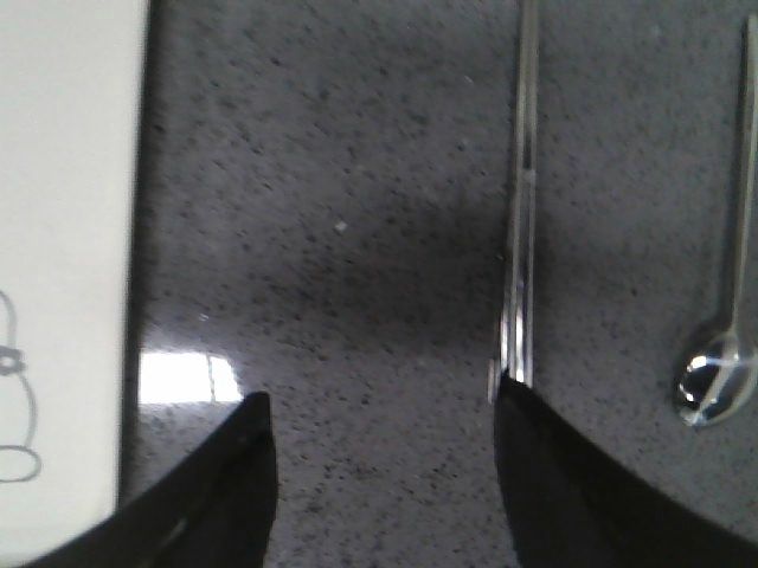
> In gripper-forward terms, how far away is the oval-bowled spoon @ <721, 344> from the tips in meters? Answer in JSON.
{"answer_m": 0.13}
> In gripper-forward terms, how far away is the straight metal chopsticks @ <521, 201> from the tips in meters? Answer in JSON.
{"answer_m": 0.14}
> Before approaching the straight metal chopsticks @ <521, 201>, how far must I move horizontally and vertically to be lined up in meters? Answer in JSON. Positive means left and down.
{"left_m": -0.06, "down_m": -0.01}
